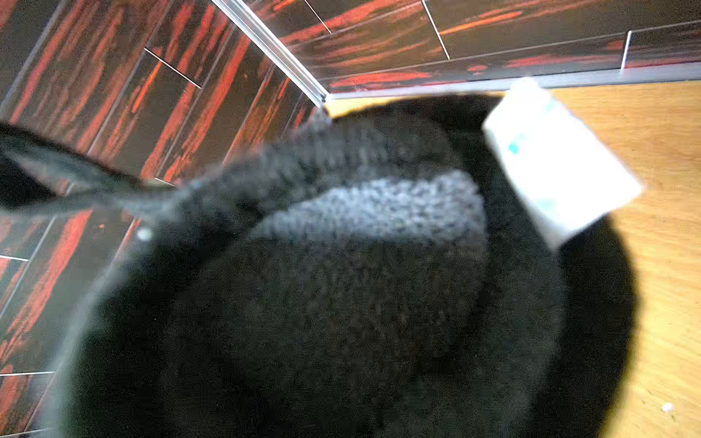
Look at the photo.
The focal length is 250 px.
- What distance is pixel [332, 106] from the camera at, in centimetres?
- Roughly 74 centimetres from the viewpoint.
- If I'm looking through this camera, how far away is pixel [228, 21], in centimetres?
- That's 59 centimetres.
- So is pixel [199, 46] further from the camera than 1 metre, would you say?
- no
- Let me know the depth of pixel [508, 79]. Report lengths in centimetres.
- I'd estimate 42 centimetres.
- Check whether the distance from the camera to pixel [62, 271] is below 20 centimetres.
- no
